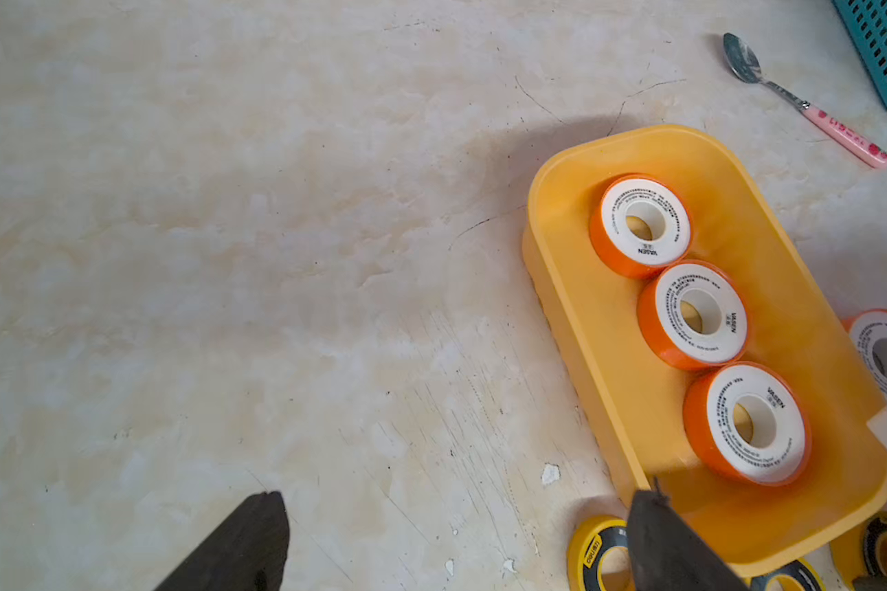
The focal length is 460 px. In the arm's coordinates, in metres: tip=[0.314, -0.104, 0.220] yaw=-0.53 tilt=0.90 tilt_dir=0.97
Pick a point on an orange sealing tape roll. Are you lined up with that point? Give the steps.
Orange sealing tape roll: pixel (690, 306)
Spot straight below the gripper: (414, 496)
Gap right in the picture ≈ 0.200 m
Gap up in the picture ≈ 0.118 m
Picture right, in the arm's axes = (cos(yaw), sin(yaw)) = (cos(-0.53), sin(-0.53)) = (0.863, -0.506)
Picture up, in the arm's axes = (-sin(yaw), cos(yaw)) = (0.506, 0.863)
Move = gap right × picture right + gap up × picture up = 0.200 × (0.863, -0.506) + 0.118 × (0.506, 0.863) = (0.232, 0.001) m
Target = tip + move = (0.314, -0.104) + (0.232, 0.001) = (0.546, -0.103) m
Distance to move = √(0.232² + 0.001²) = 0.232 m
Lined up (within 0.02 m)? 0.232 ≥ 0.02, so no
